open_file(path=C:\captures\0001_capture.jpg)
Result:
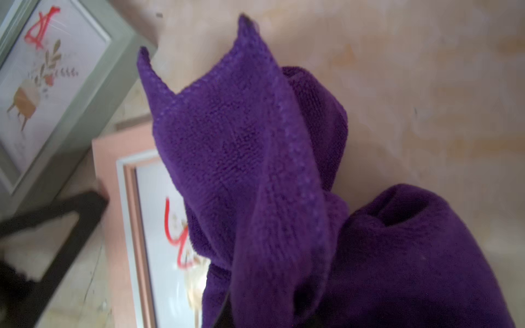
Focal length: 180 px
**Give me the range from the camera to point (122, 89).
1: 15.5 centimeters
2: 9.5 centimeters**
1: 15.5 centimeters

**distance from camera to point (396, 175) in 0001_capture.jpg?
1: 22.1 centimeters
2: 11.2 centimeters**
2: 11.2 centimeters

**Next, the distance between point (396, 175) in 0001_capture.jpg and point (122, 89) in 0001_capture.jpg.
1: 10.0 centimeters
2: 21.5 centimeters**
2: 21.5 centimeters

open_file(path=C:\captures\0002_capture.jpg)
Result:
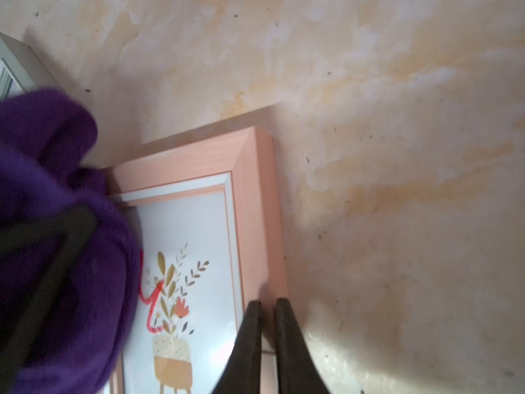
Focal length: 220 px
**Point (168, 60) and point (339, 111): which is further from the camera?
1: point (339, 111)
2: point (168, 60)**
2: point (168, 60)

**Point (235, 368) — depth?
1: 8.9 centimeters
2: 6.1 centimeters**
2: 6.1 centimeters

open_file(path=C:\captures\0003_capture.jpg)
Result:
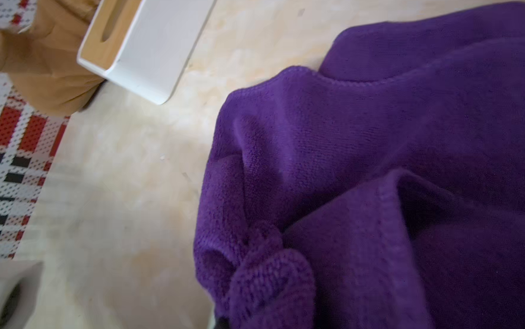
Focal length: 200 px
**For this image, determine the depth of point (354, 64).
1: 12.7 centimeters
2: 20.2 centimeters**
1: 12.7 centimeters

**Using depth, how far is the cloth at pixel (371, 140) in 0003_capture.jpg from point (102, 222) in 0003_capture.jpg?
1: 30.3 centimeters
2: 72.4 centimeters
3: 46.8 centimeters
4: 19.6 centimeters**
1: 30.3 centimeters

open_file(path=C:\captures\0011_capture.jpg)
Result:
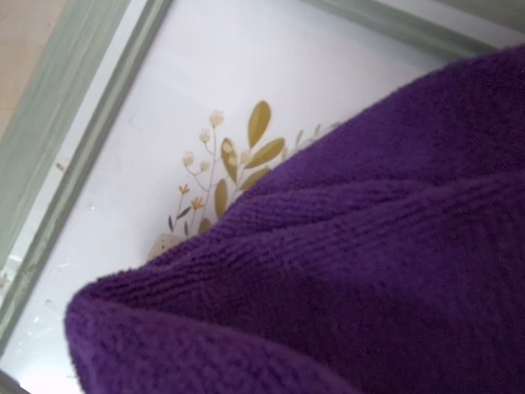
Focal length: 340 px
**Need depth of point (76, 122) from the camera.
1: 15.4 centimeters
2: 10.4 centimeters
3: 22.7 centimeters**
2: 10.4 centimeters

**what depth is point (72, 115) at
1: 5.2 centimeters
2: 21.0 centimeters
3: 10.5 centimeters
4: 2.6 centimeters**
3: 10.5 centimeters

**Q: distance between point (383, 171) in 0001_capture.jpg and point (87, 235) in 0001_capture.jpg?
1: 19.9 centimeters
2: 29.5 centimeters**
1: 19.9 centimeters

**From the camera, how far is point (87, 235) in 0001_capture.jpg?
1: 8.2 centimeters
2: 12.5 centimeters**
2: 12.5 centimeters

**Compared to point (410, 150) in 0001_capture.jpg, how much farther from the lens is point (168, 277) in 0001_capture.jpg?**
3.1 centimeters

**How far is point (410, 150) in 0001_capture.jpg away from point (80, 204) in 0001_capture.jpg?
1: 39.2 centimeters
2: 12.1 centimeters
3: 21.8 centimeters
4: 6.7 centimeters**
3: 21.8 centimeters

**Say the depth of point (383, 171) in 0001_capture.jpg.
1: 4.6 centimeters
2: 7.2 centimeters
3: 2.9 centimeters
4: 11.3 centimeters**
4: 11.3 centimeters

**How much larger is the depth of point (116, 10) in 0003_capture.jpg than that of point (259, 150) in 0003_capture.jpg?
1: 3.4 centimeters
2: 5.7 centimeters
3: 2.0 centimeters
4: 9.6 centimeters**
4: 9.6 centimeters

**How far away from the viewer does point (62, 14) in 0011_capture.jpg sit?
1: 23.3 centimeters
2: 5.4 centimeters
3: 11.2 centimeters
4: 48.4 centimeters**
3: 11.2 centimeters

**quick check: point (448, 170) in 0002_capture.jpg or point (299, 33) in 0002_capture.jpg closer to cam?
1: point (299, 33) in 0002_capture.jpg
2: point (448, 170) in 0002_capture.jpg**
2: point (448, 170) in 0002_capture.jpg

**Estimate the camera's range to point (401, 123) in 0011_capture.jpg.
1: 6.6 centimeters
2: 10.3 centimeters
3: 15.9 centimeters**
2: 10.3 centimeters

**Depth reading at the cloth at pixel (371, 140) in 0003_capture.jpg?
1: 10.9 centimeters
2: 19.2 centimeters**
1: 10.9 centimeters

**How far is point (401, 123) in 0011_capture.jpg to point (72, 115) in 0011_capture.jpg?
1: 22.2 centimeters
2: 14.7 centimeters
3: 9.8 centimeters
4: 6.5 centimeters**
3: 9.8 centimeters

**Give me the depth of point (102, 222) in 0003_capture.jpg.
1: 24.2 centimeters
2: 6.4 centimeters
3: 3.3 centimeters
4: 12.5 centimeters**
1: 24.2 centimeters

